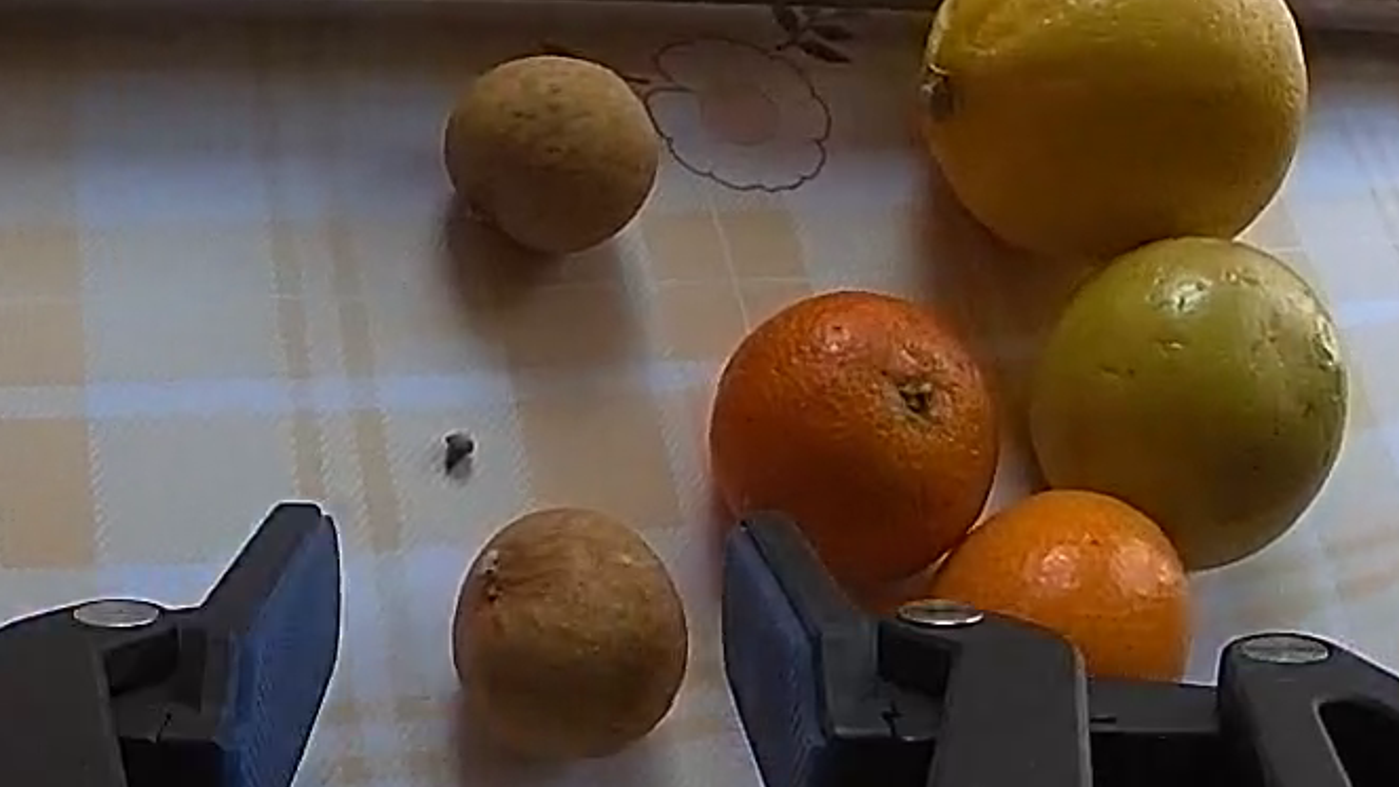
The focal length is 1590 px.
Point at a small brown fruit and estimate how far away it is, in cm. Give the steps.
Position in the image: (570, 644)
Edges: (452, 634), (686, 634)
Apparent size = 686 - 452 = 234 px
Real size ≈ 2.7 cm
Distance from the camera = focal length · real size / apparent size = 1590 · 2.7 / 234 = 18.3 cm
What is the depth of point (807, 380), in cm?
19.0
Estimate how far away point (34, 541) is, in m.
0.181
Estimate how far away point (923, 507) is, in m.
0.188
